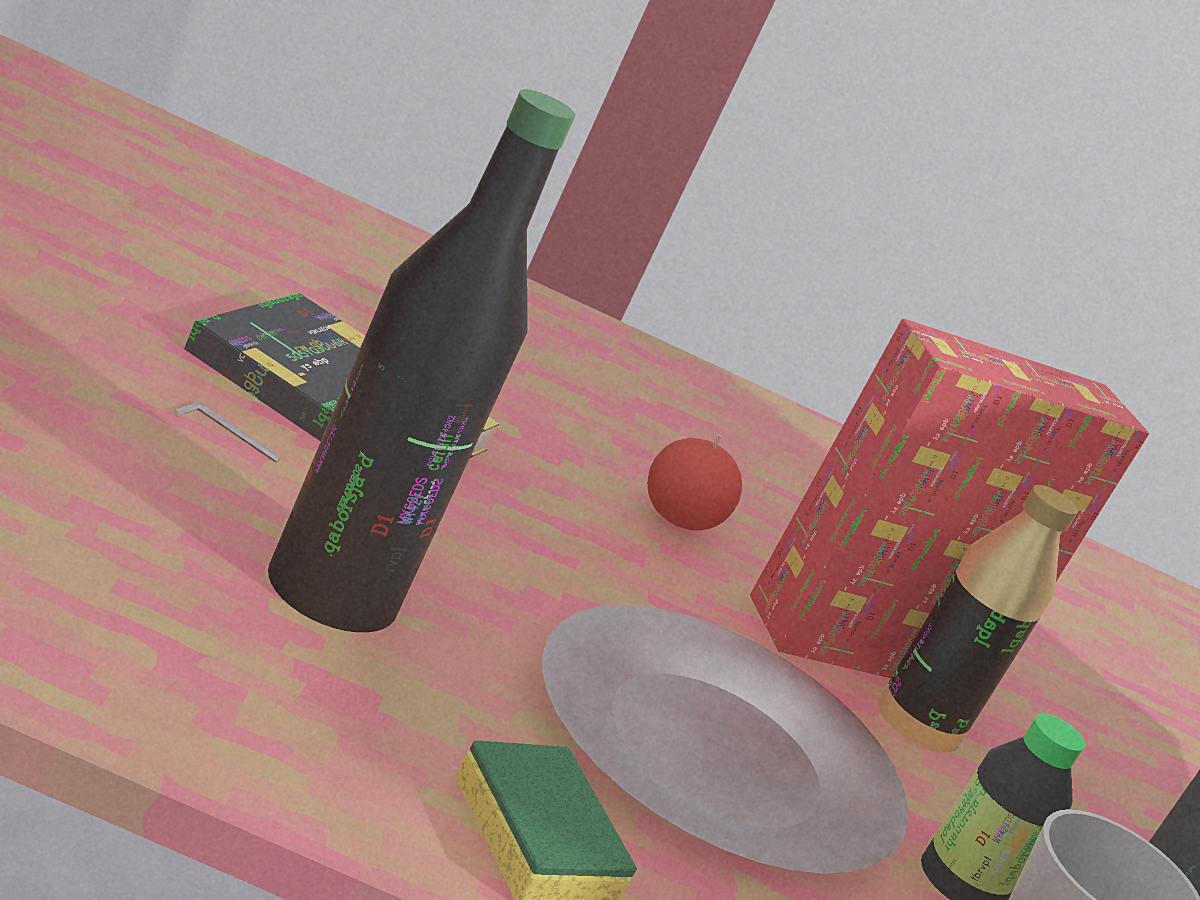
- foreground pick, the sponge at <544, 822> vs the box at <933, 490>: the sponge
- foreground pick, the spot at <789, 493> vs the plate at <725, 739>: the plate at <725, 739>
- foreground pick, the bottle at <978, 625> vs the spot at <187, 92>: the bottle at <978, 625>
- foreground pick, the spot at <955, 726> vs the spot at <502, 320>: the spot at <502, 320>
